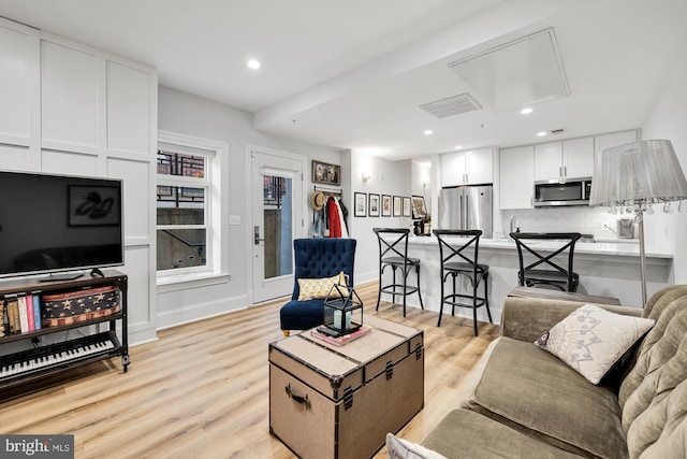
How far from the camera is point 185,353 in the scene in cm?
274

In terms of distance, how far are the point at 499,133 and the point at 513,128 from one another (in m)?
0.28

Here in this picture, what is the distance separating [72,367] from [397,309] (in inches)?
123

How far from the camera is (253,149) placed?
4191 millimetres

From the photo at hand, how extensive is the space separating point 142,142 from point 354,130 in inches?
100

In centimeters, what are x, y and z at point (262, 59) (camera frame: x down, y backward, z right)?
(-155, -286, -74)

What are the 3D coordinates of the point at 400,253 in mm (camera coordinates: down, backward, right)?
(306, -4039, 744)

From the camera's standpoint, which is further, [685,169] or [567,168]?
[567,168]

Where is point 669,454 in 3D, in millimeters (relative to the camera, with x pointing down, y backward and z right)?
(464, -644, 673)

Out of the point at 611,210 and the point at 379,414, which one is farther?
the point at 611,210

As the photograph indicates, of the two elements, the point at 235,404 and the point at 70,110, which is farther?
the point at 70,110

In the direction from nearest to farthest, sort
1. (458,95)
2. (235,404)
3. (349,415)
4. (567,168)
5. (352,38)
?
1. (349,415)
2. (235,404)
3. (352,38)
4. (458,95)
5. (567,168)

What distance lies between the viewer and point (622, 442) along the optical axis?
1.02 m

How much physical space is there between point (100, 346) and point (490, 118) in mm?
4516

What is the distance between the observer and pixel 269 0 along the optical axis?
82.7 inches

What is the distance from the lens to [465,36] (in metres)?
2.26

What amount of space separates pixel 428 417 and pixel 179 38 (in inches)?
130

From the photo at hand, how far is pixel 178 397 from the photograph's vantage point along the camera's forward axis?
207 centimetres

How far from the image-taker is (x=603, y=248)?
269 cm

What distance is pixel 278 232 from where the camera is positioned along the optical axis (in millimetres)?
4621

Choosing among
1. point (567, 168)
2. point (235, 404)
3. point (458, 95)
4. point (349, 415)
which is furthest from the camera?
point (567, 168)

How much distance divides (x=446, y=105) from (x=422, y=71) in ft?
2.94

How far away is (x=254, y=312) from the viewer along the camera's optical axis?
12.9ft
